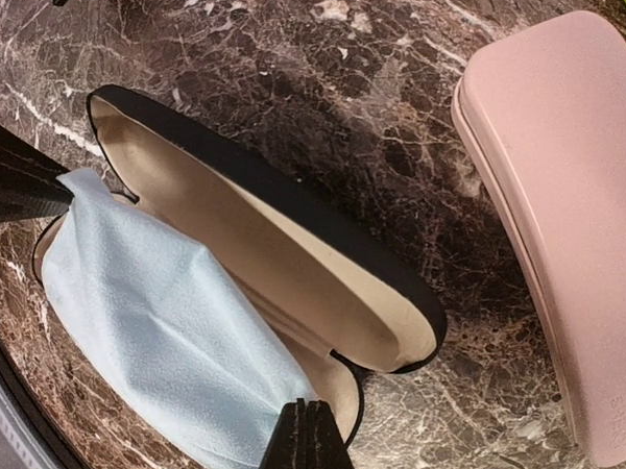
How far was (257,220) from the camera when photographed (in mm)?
129

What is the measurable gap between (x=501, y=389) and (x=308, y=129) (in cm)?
13.3

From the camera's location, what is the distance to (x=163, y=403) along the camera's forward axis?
100mm

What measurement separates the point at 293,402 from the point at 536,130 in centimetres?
10.5

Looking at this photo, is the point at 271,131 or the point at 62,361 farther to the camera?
the point at 62,361

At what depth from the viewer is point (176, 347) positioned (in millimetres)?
105

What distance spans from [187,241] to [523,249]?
4.38 inches

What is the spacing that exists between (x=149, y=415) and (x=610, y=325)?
0.15 meters

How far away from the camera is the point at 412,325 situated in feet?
0.29

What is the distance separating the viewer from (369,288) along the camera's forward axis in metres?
0.09

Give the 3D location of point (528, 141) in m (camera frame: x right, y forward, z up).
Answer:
(0.065, 0.091, 0.028)

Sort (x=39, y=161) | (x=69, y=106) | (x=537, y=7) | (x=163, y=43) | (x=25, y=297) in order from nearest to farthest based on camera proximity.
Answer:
(x=39, y=161)
(x=537, y=7)
(x=163, y=43)
(x=69, y=106)
(x=25, y=297)

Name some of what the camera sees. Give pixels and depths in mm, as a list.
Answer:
- smooth pink case [575,224]: 88 mm

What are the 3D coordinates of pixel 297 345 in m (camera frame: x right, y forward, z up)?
(-0.006, 0.134, -0.043)

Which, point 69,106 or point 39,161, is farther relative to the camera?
point 69,106

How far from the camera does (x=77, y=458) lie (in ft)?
0.65

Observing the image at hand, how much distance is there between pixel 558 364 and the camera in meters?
0.11

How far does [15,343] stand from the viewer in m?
0.21
